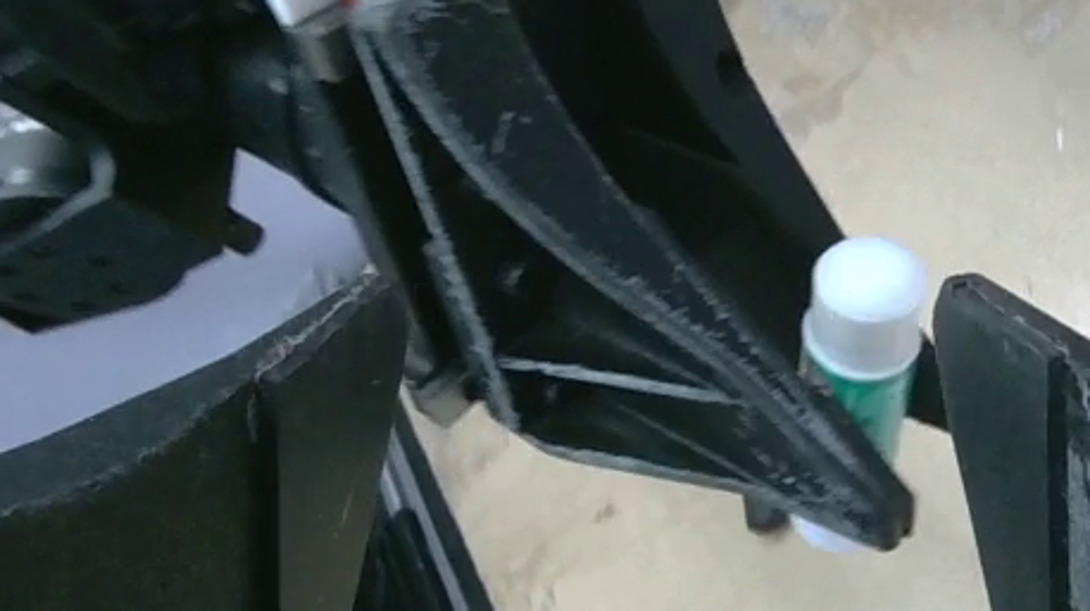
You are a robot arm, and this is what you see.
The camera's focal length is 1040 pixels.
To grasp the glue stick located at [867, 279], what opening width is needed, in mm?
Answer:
Approximately 20 mm.
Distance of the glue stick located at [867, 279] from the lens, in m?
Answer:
Around 0.166 m.
